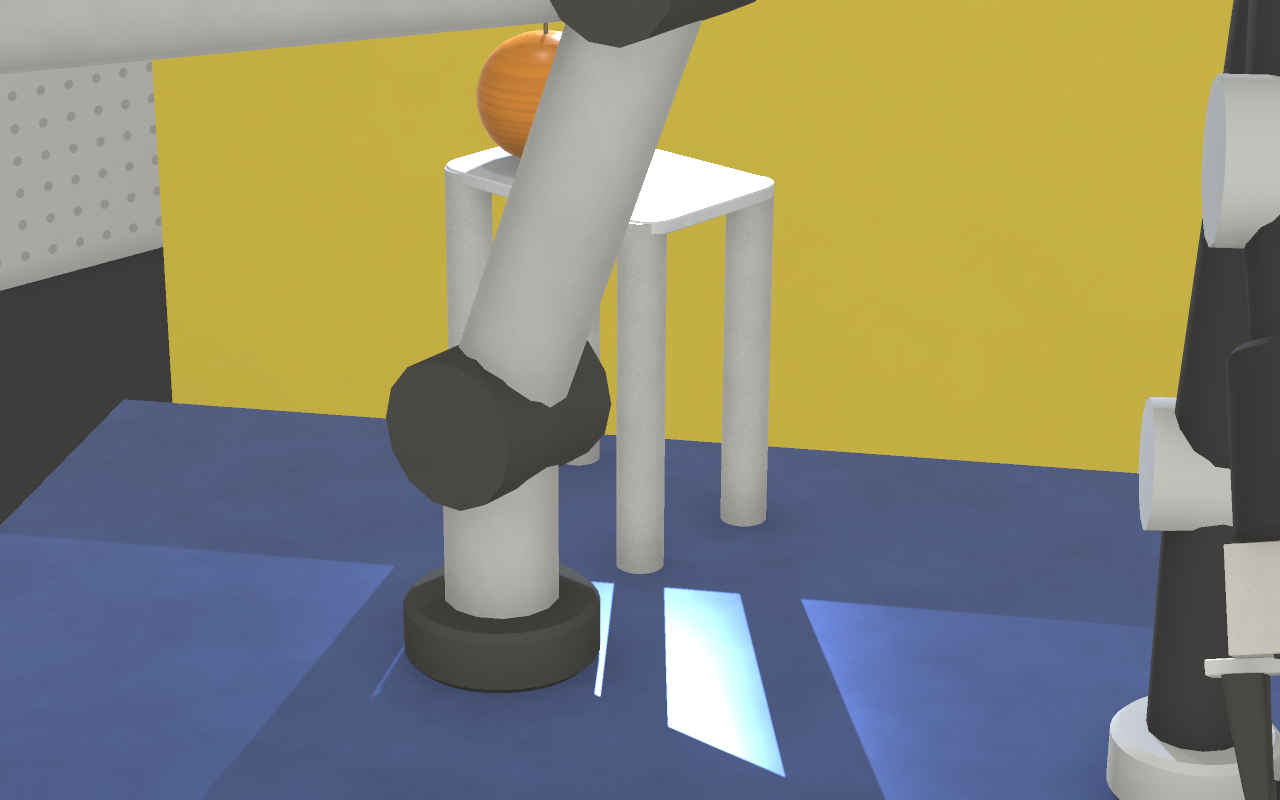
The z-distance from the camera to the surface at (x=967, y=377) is 187 centimetres.
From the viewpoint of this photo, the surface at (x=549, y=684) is 146 centimetres away.
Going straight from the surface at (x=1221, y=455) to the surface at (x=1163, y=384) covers 59 centimetres.
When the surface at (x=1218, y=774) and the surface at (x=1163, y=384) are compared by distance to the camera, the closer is the surface at (x=1218, y=774).
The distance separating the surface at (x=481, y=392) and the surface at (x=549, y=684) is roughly 17 centimetres.
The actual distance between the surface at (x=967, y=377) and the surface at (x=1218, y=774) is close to 59 centimetres.
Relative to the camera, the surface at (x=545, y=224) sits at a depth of 135 centimetres.
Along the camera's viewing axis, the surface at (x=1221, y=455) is 126 centimetres out.
